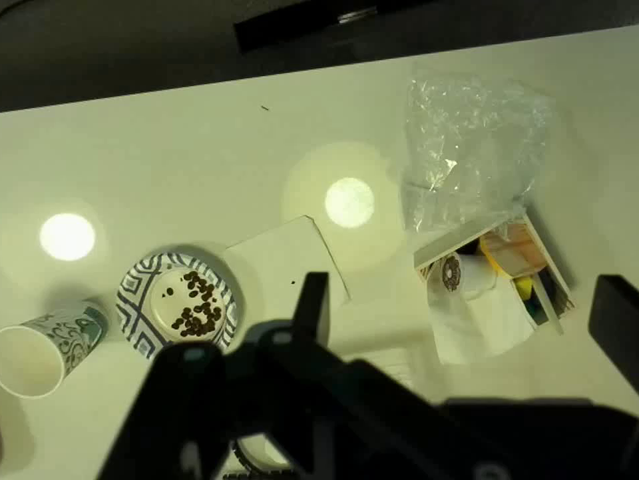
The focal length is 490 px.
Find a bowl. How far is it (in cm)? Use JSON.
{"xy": [138, 293], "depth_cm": 61.3}
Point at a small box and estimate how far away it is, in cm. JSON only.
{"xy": [430, 252], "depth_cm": 54.2}
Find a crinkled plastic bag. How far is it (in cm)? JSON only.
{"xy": [478, 147], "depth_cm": 53.8}
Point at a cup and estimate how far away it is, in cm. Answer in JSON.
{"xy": [74, 337], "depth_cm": 56.4}
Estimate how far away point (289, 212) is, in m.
0.590
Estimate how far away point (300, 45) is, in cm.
131.0
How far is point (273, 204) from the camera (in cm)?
58.9
